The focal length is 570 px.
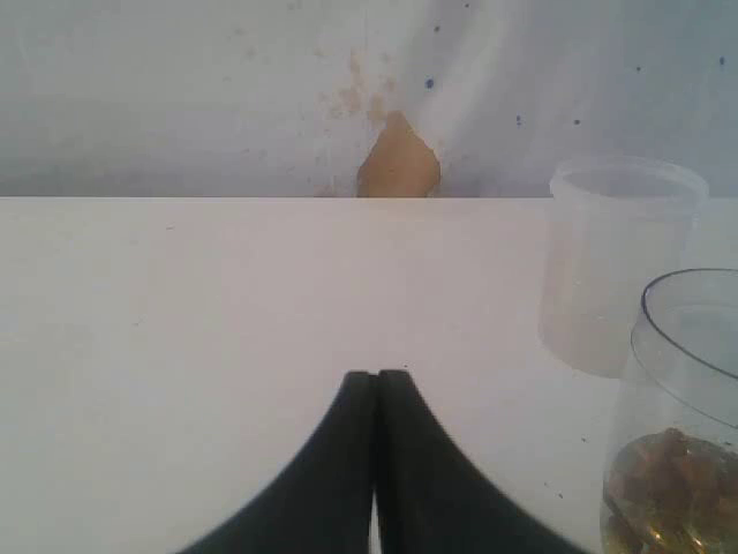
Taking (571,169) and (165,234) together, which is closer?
(571,169)

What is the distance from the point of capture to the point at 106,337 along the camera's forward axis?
0.458 metres

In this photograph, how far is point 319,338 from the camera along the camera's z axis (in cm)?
45.4

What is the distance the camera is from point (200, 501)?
0.332m

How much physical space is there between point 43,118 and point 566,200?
0.607 m

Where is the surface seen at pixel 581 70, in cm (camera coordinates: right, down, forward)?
(24.0, -20.1, 63.8)

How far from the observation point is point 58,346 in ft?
1.470

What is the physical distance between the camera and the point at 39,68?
638 millimetres

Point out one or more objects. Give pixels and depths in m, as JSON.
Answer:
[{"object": "frosted plastic cup", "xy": [617, 266], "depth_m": 0.378}]

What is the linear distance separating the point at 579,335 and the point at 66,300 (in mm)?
427

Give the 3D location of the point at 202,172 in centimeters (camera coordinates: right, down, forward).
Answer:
(-20.8, -10.0, 72.1)

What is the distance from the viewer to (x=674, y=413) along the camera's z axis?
0.229 metres

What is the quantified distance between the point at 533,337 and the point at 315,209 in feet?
1.020

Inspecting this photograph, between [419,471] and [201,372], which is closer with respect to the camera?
[419,471]

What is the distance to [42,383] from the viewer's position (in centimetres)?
41.6

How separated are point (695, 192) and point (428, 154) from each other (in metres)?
0.363

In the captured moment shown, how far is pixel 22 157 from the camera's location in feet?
2.320
